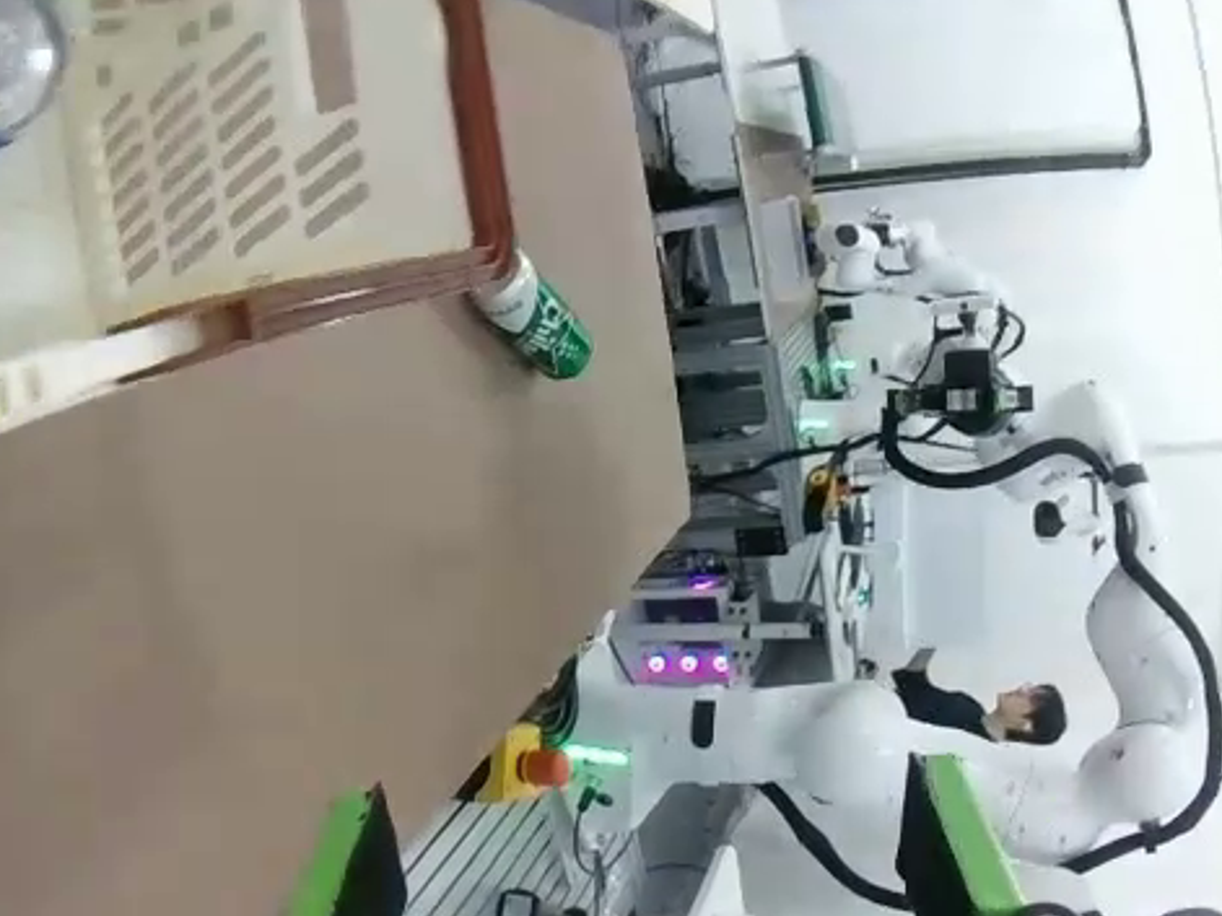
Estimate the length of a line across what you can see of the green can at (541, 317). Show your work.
True span: about 5.0 cm
Edges: (515, 342), (562, 298)
Apparent span = sqrt((562 - 515)^2 + (342 - 298)^2) = 64 px
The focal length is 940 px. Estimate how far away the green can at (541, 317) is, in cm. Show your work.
Depth = focal length * true span / apparent span = 940 * 5.0 / 64 = 73.4 cm
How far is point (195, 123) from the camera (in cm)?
31.7
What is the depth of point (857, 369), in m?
3.14
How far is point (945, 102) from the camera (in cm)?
378.2
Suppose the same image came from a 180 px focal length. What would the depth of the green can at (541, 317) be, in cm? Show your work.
Depth = focal length * true span / apparent span = 180 * 5.0 / 64 = 14.1 cm
